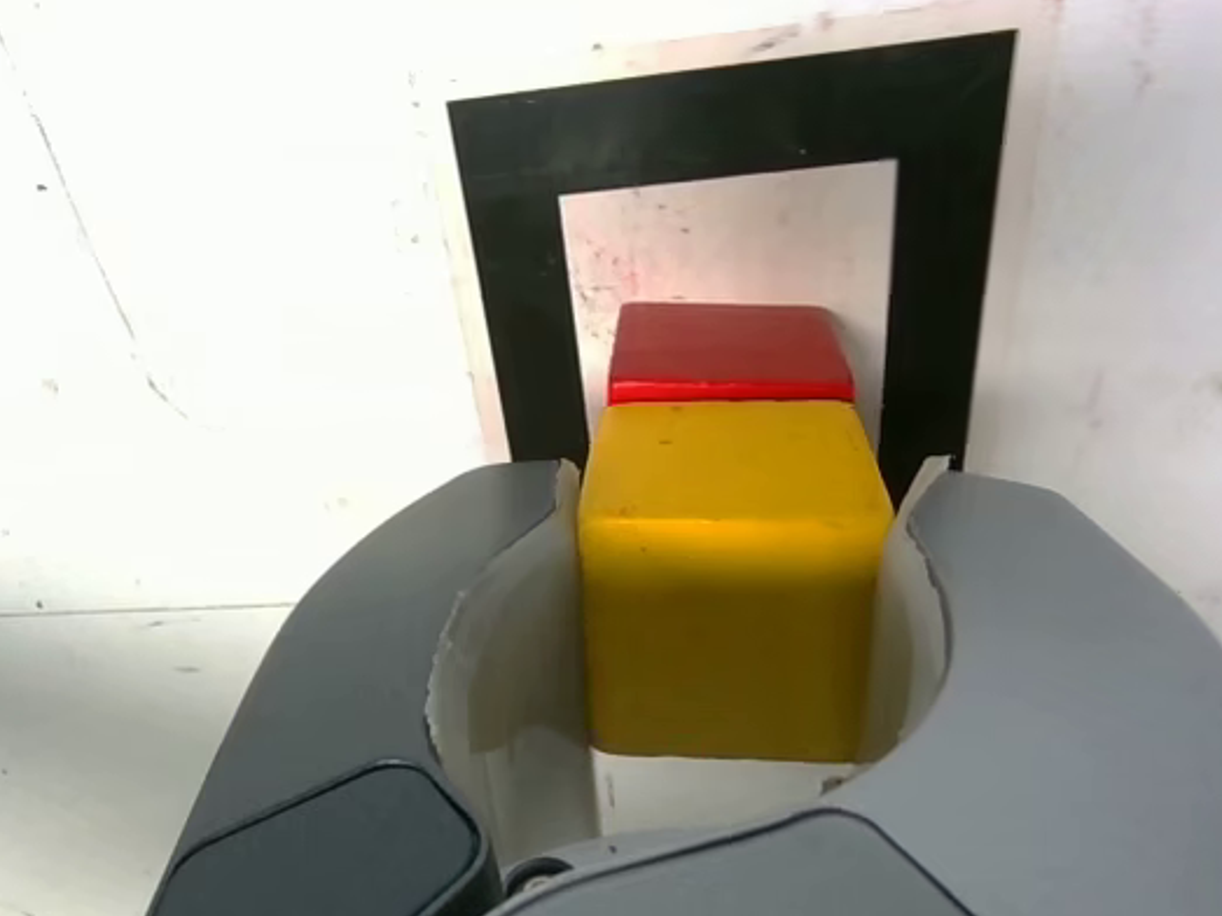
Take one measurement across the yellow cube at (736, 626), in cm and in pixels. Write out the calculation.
Physical span ~ 5.3 cm
Endpoints: (736, 403), (736, 755)
Span in the image = 755 - 403 = 352 px
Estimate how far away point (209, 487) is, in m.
0.216
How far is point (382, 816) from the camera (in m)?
0.071
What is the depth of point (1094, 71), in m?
0.151
